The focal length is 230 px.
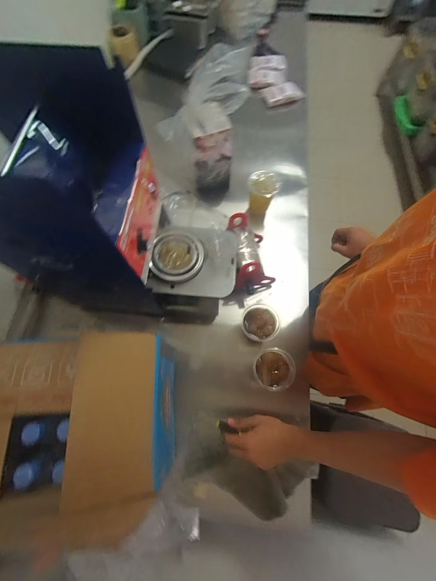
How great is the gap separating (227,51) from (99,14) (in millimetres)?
822

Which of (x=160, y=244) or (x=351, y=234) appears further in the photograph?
(x=351, y=234)

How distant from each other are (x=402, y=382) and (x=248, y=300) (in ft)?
1.250

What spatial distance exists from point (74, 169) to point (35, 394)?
38.7 centimetres

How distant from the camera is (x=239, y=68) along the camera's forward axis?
60.8cm

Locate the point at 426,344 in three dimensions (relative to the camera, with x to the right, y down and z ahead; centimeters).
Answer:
(21.3, 5.8, 23.5)

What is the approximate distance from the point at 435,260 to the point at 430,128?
204.9 cm

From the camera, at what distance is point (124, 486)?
1.048 ft

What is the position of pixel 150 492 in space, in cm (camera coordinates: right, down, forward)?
(-10.5, 31.6, 32.5)

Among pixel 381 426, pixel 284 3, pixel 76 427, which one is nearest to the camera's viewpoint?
pixel 76 427

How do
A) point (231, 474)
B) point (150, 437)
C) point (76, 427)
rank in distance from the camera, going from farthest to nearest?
1. point (231, 474)
2. point (150, 437)
3. point (76, 427)

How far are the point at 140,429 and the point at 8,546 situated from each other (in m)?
0.220

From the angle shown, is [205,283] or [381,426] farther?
[381,426]

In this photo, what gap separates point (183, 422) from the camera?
1.635 feet

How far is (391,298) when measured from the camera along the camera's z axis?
0.947 feet

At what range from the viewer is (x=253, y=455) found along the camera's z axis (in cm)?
38.4

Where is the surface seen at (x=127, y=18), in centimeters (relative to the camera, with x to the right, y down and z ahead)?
(-36.0, -105.9, 99.0)

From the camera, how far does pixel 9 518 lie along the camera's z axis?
0.308 meters

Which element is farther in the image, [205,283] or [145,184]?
[205,283]

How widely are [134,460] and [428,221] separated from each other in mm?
535

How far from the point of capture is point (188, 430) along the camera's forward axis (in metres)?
0.490

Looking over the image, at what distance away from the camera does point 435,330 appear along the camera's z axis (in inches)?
8.77

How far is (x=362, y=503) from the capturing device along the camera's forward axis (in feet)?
2.280
